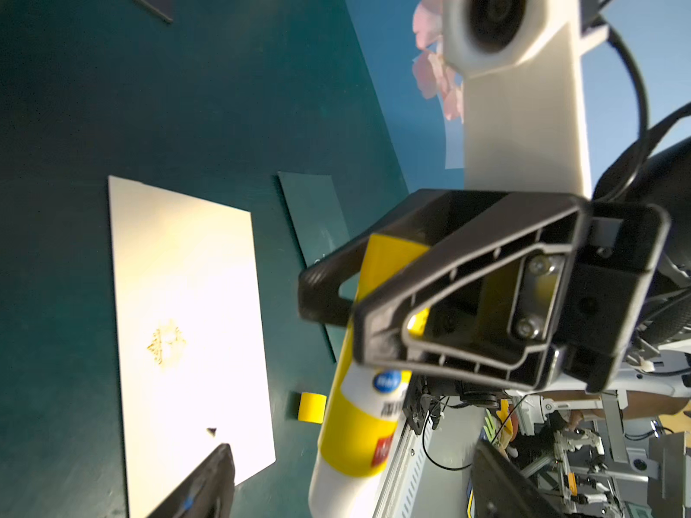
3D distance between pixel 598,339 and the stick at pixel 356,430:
3.3 inches
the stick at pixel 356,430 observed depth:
3.7 inches
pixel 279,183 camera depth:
12.7 inches
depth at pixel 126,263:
7.7 inches
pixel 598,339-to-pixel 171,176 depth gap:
5.6 inches
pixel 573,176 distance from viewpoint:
3.8 inches
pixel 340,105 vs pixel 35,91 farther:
pixel 340,105
